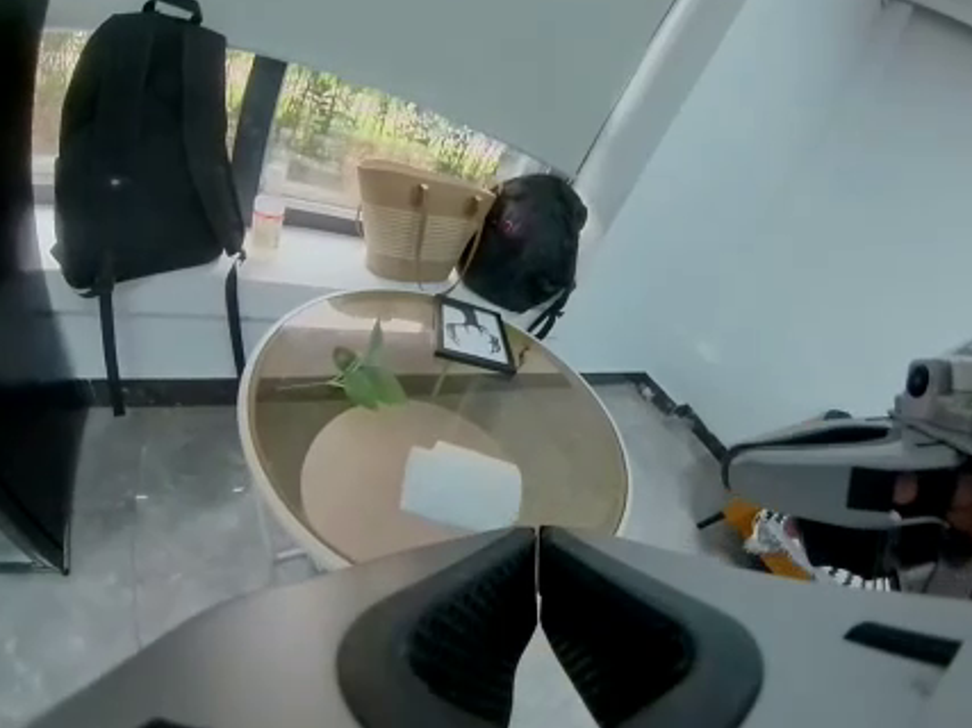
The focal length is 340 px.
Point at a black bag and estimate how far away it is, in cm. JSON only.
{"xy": [526, 237], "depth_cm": 88.3}
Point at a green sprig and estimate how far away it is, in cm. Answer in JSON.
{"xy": [363, 378], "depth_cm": 43.6}
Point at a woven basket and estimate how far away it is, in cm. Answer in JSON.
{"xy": [417, 214], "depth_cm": 78.9}
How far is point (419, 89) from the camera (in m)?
0.726
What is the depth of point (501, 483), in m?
0.411
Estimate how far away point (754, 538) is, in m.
1.035
